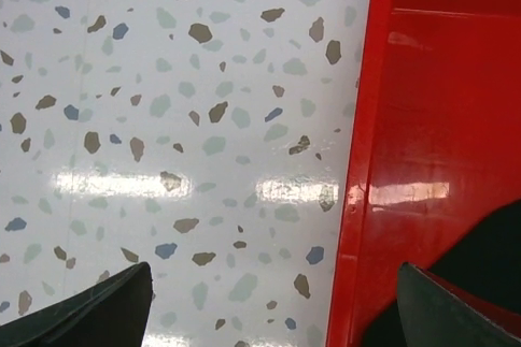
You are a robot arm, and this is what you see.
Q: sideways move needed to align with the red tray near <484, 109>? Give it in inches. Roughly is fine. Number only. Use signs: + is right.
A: 6
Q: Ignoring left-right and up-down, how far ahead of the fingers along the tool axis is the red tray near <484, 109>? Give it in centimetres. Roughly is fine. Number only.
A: 19
